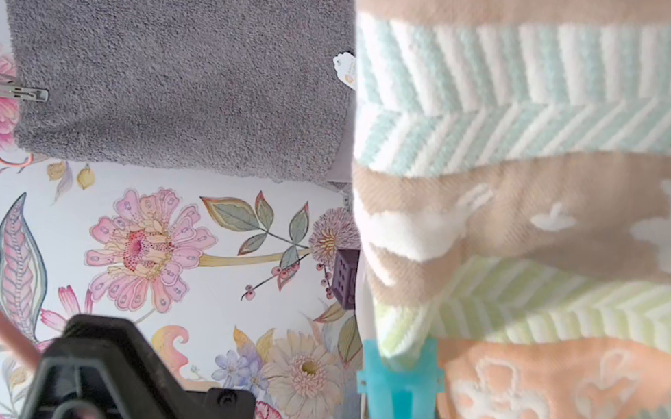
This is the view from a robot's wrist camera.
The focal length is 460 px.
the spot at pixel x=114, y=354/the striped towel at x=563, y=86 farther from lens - the spot at pixel x=114, y=354
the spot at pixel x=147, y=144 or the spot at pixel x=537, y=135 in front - the spot at pixel x=537, y=135
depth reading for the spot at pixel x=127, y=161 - 0.551 m
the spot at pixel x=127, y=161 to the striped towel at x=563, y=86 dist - 0.547 m
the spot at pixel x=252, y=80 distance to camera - 0.523 m
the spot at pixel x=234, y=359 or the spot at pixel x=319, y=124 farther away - the spot at pixel x=234, y=359
